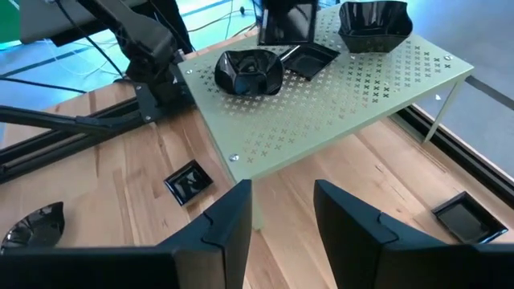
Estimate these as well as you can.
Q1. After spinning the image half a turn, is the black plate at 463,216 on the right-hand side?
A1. no

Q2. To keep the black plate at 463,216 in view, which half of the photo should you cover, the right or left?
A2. left

